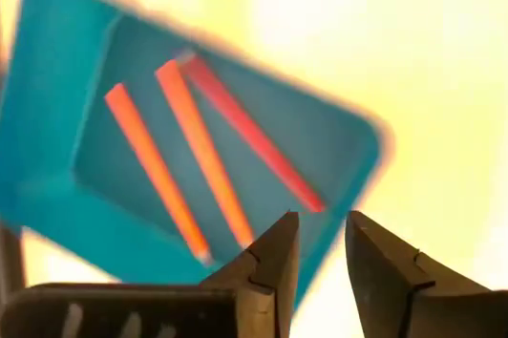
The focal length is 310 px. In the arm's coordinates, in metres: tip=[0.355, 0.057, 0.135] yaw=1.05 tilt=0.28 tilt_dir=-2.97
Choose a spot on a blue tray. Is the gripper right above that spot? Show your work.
Blue tray: pixel (42, 179)
Where the gripper would land: (338, 172)
Offset right in the picture ≈ -0.251 m
Offset up in the picture ≈ -0.008 m
Picture right, in the arm's axes = (cos(yaw), sin(yaw)) = (cos(1.05), sin(1.05)) = (0.498, 0.867)
Picture up, in the arm's axes = (-sin(yaw), cos(yaw)) = (-0.867, 0.498)
Move = offset right × picture right + offset up × picture up = -0.251 × (0.498, 0.867) + (-0.008) × (-0.867, 0.498) = (-0.118, -0.222) m
Goal = tip + move = (0.355, 0.057) + (-0.118, -0.222) = (0.237, -0.165) m
Length of the move = √((-0.118)² + (-0.222)²) = 0.251 m
Lined up (within 0.02 m)? 0.251 ≥ 0.02, so no
